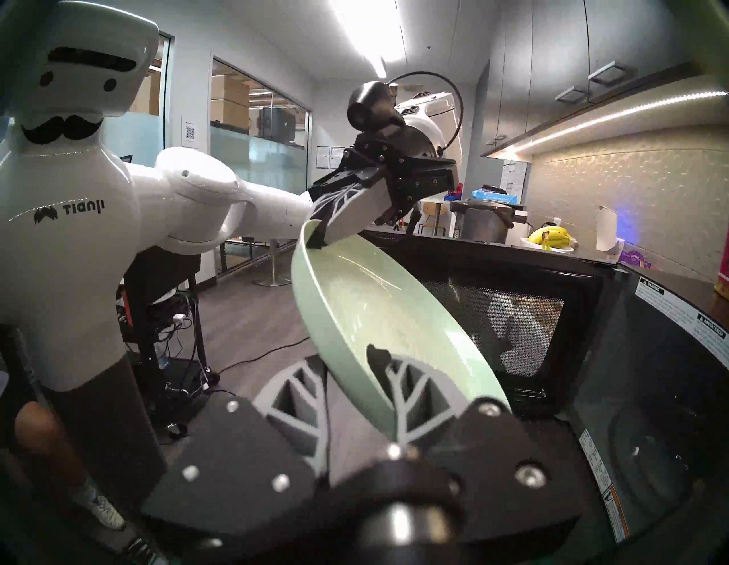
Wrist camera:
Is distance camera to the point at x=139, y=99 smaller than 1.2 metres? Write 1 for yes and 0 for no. 0
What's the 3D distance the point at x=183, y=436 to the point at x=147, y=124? 2.43 metres
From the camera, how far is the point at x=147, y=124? 2.02 metres
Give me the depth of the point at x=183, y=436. 1.22 metres
